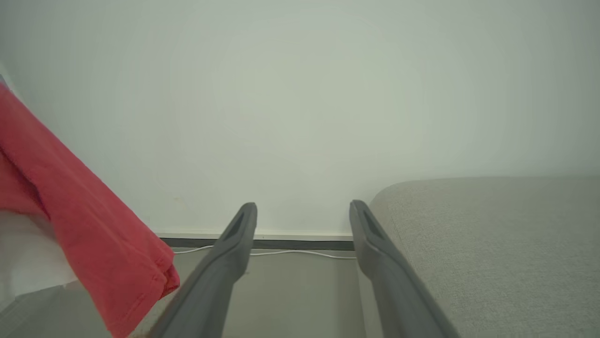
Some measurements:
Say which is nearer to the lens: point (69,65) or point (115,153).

It's point (69,65).

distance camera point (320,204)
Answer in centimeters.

Approximately 72.3cm.

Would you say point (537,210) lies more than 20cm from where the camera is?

Yep.

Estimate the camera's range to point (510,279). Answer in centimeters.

Looks like 24.2cm.

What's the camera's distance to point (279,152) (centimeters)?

64.2cm.

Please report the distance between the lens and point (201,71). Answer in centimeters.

54.7cm or so.

